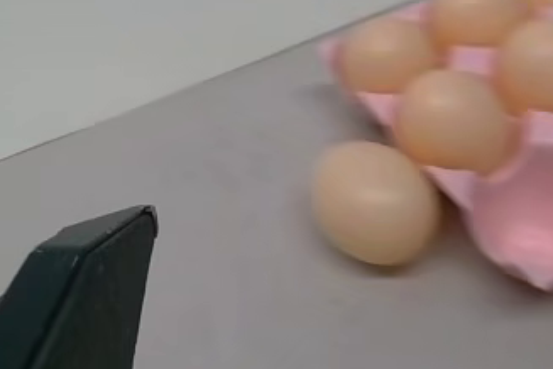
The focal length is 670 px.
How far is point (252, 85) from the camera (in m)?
0.305
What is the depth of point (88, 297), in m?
0.075
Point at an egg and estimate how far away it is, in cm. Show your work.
Pixel: (372, 200)
Edges: (313, 203), (438, 203)
Span in pixels = 438 - 313 = 125 px
True span ≈ 4.3 cm
Distance = focal length × true span / span in pixels = 670 × 4.3 / 125 = 23.0 cm
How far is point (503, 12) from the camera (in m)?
0.268
